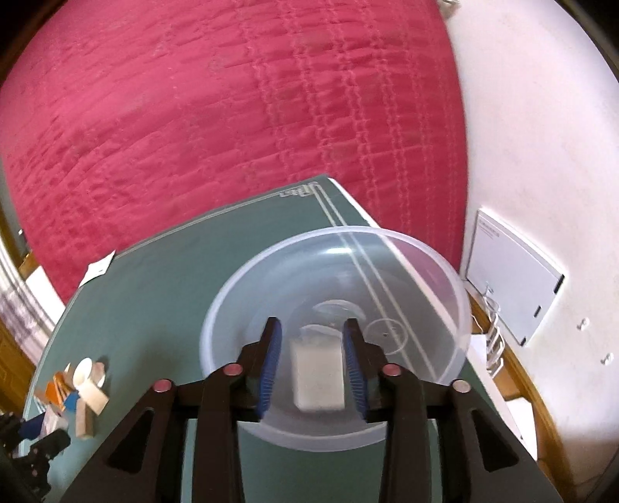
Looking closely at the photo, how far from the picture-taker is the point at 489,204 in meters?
0.610

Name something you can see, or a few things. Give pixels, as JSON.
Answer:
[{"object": "clear bowl", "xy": [247, 309]}, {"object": "white block", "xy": [318, 377]}]

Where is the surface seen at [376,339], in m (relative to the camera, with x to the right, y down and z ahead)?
(0.054, 0.064, 0.185)

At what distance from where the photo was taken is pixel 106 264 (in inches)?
19.16

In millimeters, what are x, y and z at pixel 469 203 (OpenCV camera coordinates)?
(575, -211, 708)

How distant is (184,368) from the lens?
20.2cm

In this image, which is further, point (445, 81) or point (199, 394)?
point (445, 81)

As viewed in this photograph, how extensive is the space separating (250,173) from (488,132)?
0.701 m

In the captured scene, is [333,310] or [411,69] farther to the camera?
[411,69]

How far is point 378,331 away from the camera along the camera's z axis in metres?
0.191

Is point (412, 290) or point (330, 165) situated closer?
point (412, 290)

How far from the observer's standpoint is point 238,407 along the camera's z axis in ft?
0.207

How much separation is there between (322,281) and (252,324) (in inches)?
3.39

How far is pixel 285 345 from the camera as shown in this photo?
0.200m

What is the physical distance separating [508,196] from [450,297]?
0.633m

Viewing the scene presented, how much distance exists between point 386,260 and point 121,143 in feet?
2.213

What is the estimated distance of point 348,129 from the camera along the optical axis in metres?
0.526

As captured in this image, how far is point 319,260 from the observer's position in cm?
27.2
